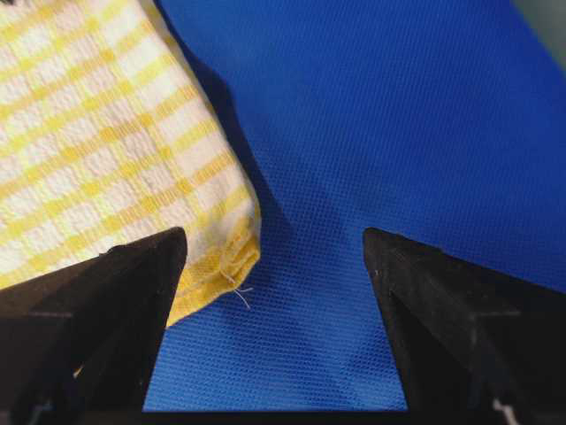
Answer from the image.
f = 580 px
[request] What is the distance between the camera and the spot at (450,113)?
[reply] Approximately 20.5 centimetres.
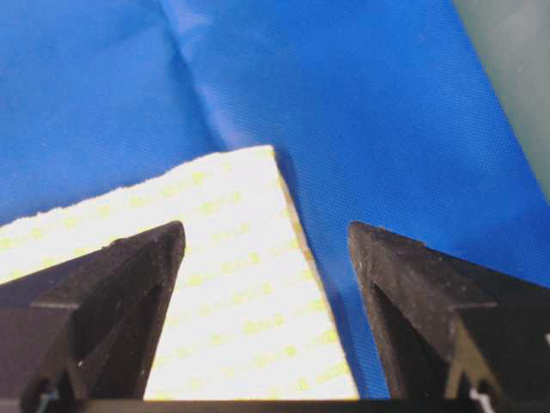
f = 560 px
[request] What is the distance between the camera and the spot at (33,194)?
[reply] Approximately 24.8 centimetres.
